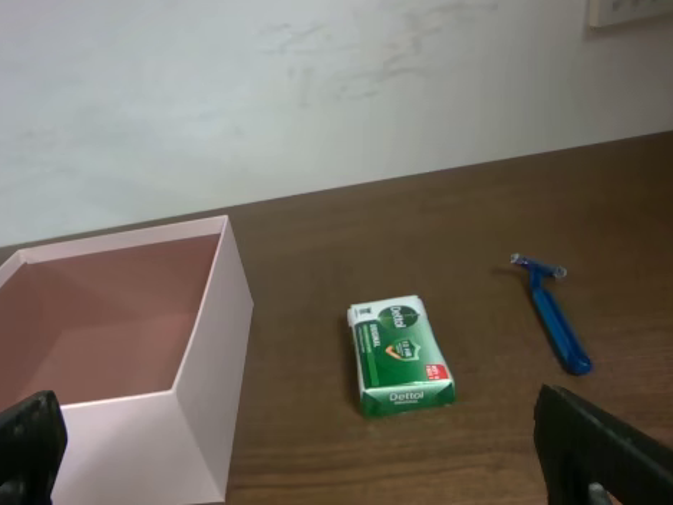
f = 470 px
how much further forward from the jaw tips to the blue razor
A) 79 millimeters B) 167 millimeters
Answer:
B
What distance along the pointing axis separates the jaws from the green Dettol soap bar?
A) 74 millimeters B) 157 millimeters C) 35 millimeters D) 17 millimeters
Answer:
B
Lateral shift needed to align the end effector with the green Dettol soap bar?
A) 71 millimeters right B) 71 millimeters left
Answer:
A
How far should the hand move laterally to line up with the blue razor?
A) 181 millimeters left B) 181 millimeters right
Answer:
B
